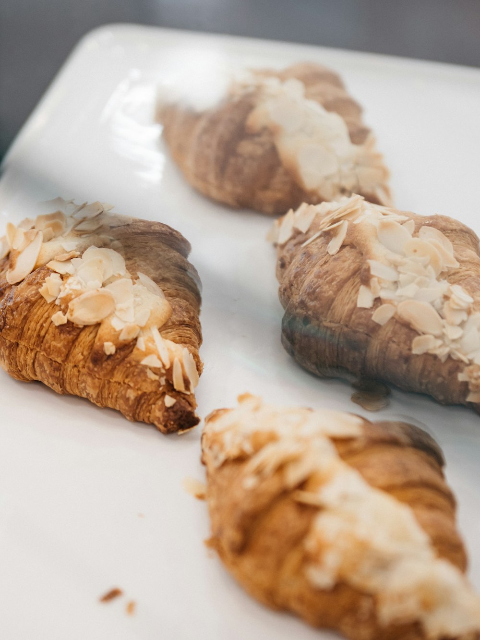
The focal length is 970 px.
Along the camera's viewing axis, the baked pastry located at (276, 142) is 52 cm out.
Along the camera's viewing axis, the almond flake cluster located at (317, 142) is 51 cm out.
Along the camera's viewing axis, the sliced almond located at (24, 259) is 46 cm out.
